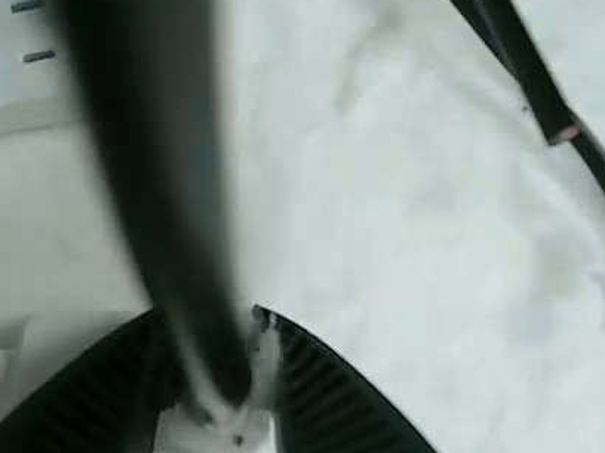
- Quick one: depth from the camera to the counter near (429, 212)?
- roughly 16.2 cm
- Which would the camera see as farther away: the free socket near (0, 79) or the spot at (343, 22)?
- the spot at (343, 22)
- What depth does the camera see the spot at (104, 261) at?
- roughly 15.3 cm
